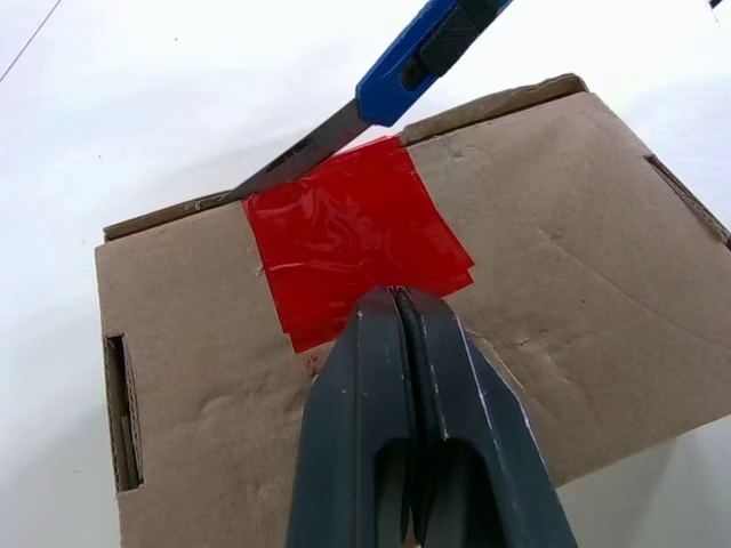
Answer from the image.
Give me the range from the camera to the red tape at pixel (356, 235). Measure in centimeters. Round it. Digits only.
12

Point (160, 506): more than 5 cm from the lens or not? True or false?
True

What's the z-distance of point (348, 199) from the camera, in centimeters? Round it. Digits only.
13

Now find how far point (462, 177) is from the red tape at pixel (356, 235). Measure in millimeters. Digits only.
37

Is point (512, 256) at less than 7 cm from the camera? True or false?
False

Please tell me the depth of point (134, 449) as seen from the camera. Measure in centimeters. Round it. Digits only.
9

